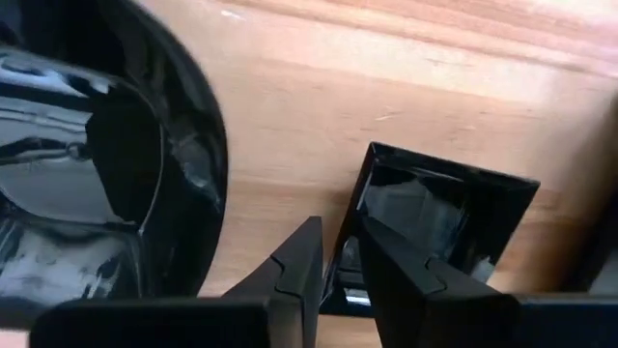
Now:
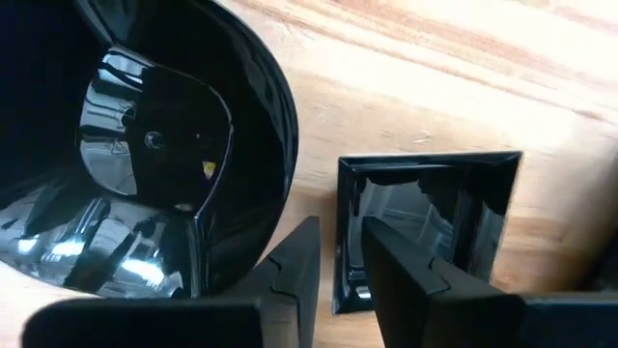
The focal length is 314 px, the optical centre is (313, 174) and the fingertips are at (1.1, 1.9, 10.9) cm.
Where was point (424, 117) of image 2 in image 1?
[385, 91]
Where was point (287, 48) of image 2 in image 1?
[212, 28]
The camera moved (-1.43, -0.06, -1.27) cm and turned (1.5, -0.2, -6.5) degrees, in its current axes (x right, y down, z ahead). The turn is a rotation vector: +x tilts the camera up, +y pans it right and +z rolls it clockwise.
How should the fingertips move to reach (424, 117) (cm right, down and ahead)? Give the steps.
Same point in image 1: (385, 91)
Lens distortion: small
Corrected for the turn = (385, 91) rotated by (-1.5, 0.2, 6.5) degrees = (394, 108)
Shift in x = 394 - 424 = -30 px
Pixels from centre = 394 - 313 = 81 px
Depth = (focal length × move right - pixels from centre × move ahead) / shift = (314 × (-1.43) - 81 × (-1.27)) / (-30) = (-449.02 - (-102.87)) / (-30) = -346.15 / (-30) = 11.5 cm
Right of the camera = (x - centre x) × depth / focal length = (424 - 313) × 11.5 / 314 = 4.1 cm
Down from the camera = (y - centre y) × depth / focal length = (117 - 174) × 11.5 / 314 = -2.1 cm
Offset = (right, down, depth) - fingertips = (4.1, -2.1, 11.5) - (1.1, 1.9, 10.9) = (3.0, -4.0, 0.6) cm
Would the fingertips close on that exact spot? no
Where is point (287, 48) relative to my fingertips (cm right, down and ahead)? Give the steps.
Same point in image 1: (212, 28)
Lens distortion: small
Corrected for the turn = (212, 28) rotated by (-1.5, 0.2, 6.5) degrees = (231, 28)
Shift in x = 231 - 287 = -56 px
Pixels from centre = 231 - 313 = -82 px
Depth = (focal length × move right - pixels from centre × move ahead) / shift = (314 × (-1.43) - (-82) × (-1.27)) / (-56) = (-449.02 - 104.14) / (-56) = -553.16 / (-56) = 9.9 cm
Right of the camera = (x - centre x) × depth / focal length = (287 - 313) × 9.9 / 314 = -0.8 cm
Down from the camera = (y - centre y) × depth / focal length = (48 - 174) × 9.9 / 314 = -4.0 cm
Offset = (right, down, depth) - fingertips = (-0.8, -4.0, 9.9) - (1.1, 1.9, 10.9) = (-1.9, -5.9, -1.0) cm
Would the fingertips close on that exact spot? no
